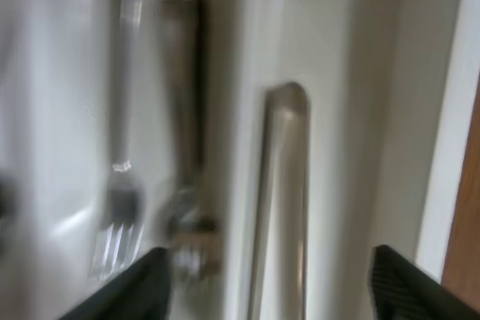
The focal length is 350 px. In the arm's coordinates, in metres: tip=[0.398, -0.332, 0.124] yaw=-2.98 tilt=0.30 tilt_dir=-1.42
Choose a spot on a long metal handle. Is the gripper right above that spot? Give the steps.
Long metal handle: at (284, 205)
Going straight down, the gripper lands at: (271, 166)
Offset right in the image: about 0.008 m
Offset up in the image: about -0.027 m
Image right, in the arm's axes = (cos(yaw), sin(yaw)) = (cos(-2.98), sin(-2.98)) = (-0.987, -0.161)
Image up, in the arm's axes = (-sin(yaw), cos(yaw)) = (0.161, -0.987)
Move = offset right * image right + offset up * image up = 0.008 * (-0.987, -0.161) + (-0.027) * (0.161, -0.987) = (-0.012, 0.025) m
Goal = tip + move = (0.398, -0.332) + (-0.012, 0.025) = (0.386, -0.307) m
Length of the move = sqrt((-0.012)^2 + 0.025^2) = 0.028 m
Lined up (within 0.02 m)? 0.028 >= 0.02, so no
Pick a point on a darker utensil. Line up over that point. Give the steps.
Darker utensil: at (193, 152)
Going straight down, the gripper lands at: (271, 166)
Offset right in the image: about -0.047 m
Offset up in the image: about 0.009 m
Image right, in the arm's axes = (cos(yaw), sin(yaw)) = (cos(-2.98), sin(-2.98)) = (-0.987, -0.161)
Image up, in the arm's axes = (-sin(yaw), cos(yaw)) = (0.161, -0.987)
Move = offset right * image right + offset up * image up = -0.047 * (-0.987, -0.161) + 0.009 * (0.161, -0.987) = (0.048, -0.001) m
Goal = tip + move = (0.398, -0.332) + (0.048, -0.001) = (0.446, -0.333) m
Length of the move = sqrt(0.048^2 + (-0.001)^2) = 0.048 m
Lined up before the move (within 0.02 m)? 0.048 >= 0.02, so no
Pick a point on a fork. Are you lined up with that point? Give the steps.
Fork: at (120, 195)
Going straight down, the gripper lands at: (271, 166)
Offset right in the image: about -0.094 m
Offset up in the image: about -0.019 m
Image right, in the arm's axes = (cos(yaw), sin(yaw)) = (cos(-2.98), sin(-2.98)) = (-0.987, -0.161)
Image up, in the arm's axes = (-sin(yaw), cos(yaw)) = (0.161, -0.987)
Move = offset right * image right + offset up * image up = -0.094 * (-0.987, -0.161) + (-0.019) * (0.161, -0.987) = (0.090, 0.034) m
Goal = tip + move = (0.398, -0.332) + (0.090, 0.034) = (0.488, -0.298) m
Length of the move = sqrt(0.090^2 + 0.034^2) = 0.096 m
Lined up (within 0.02 m)? 0.096 >= 0.02, so no
